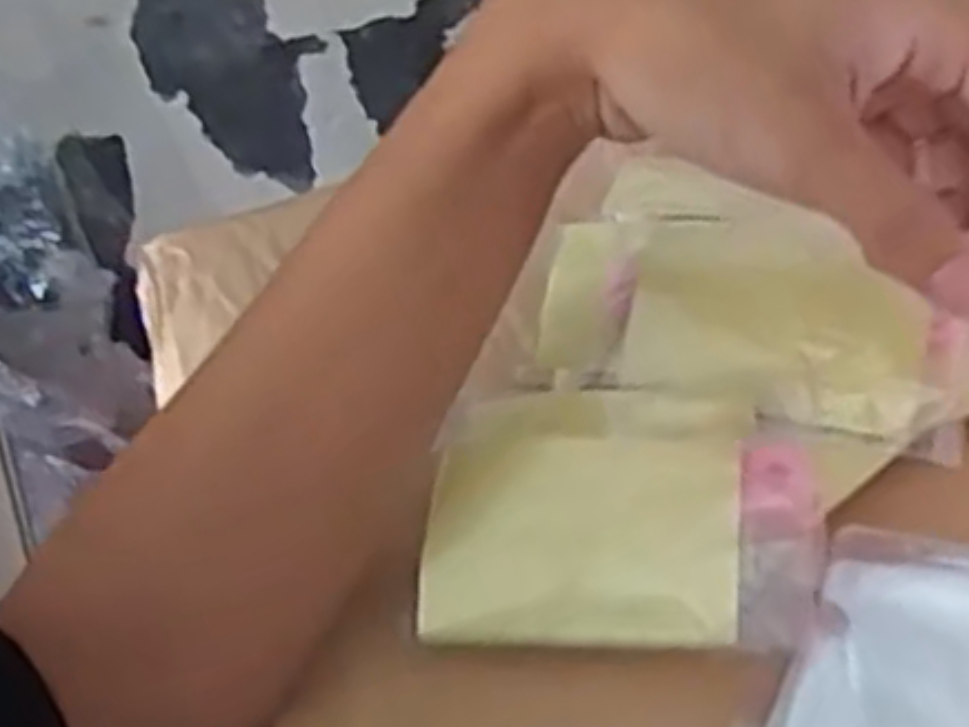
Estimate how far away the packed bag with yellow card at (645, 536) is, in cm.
38.0
